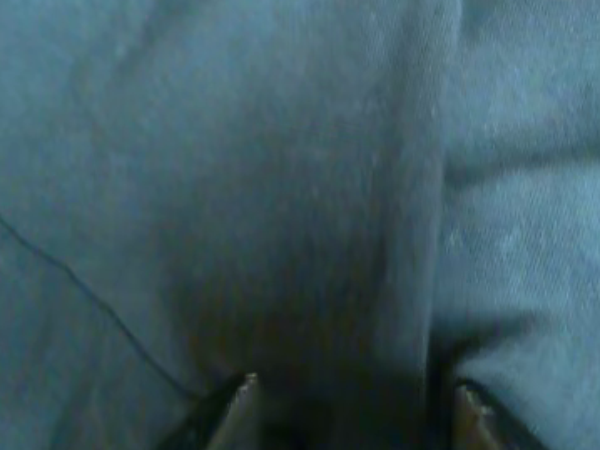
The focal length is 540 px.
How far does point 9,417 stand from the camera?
0.461 feet

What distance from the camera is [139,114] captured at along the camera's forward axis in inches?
5.02

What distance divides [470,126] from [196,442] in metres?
0.072

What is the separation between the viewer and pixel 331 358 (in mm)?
108

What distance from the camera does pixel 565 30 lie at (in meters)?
0.101

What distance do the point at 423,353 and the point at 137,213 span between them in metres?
0.071

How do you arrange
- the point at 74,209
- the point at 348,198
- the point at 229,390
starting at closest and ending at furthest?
the point at 229,390, the point at 348,198, the point at 74,209

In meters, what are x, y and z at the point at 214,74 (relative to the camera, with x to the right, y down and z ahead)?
(-0.019, -0.033, 0.122)

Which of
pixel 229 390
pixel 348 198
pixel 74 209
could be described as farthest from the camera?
pixel 74 209

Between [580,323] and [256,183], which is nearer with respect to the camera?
[580,323]

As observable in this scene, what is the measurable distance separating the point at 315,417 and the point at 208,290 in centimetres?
3.5

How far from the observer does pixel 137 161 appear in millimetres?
128

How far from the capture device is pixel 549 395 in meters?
0.096

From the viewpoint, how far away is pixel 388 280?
103 mm

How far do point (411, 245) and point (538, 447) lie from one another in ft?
0.144

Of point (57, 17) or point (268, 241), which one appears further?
point (57, 17)

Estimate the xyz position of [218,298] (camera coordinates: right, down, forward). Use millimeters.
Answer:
(-17, 16, 120)

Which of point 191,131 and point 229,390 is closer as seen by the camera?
point 229,390

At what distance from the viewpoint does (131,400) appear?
0.421 ft

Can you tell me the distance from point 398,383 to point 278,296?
30 millimetres

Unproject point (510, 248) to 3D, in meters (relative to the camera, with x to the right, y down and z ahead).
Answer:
(0.039, 0.004, 0.097)

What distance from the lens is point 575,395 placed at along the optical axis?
9.6 centimetres

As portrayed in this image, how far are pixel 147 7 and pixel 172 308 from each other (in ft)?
0.234
